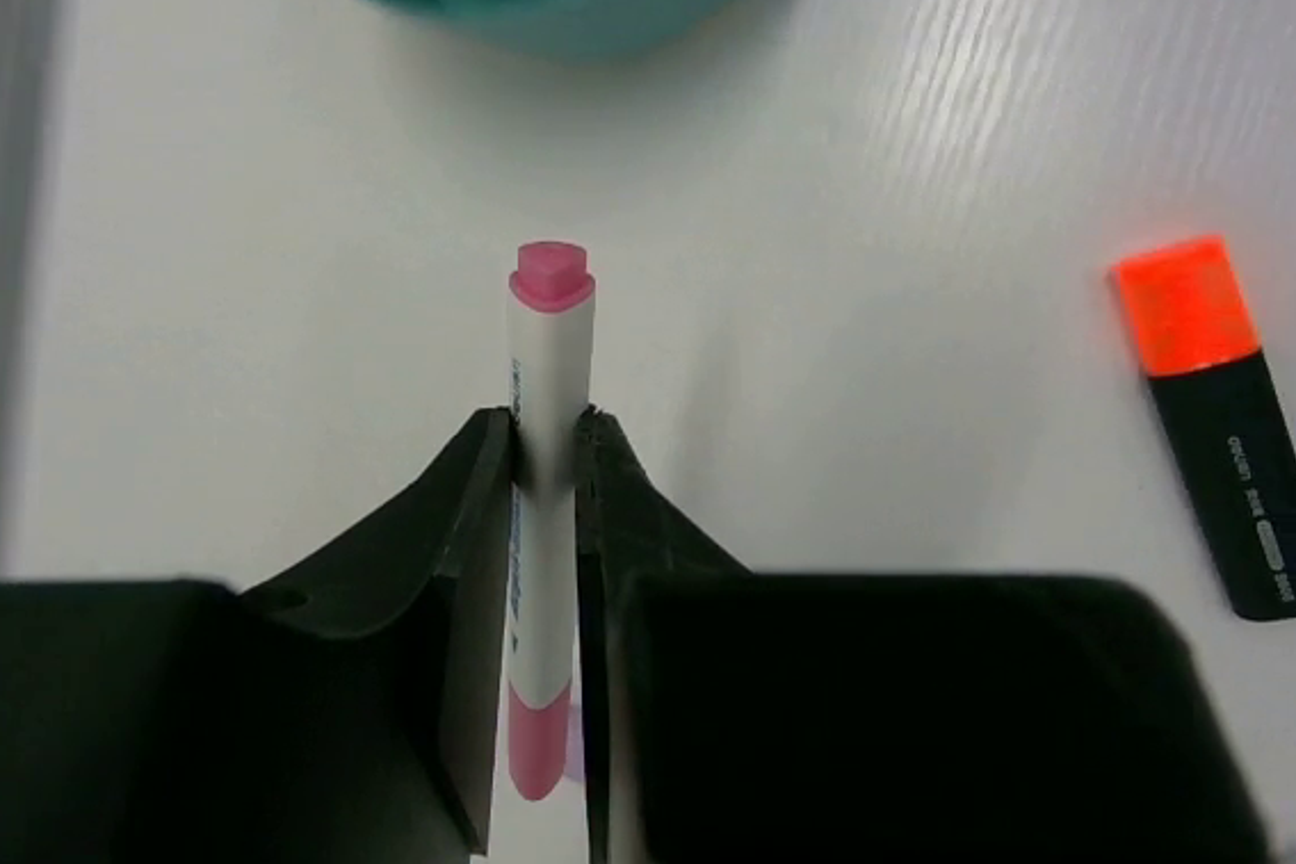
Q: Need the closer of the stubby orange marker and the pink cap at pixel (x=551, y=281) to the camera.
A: pink cap
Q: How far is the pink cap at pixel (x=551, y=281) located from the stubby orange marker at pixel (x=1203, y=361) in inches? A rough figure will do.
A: 8
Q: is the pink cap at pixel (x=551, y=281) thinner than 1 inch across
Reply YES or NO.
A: YES
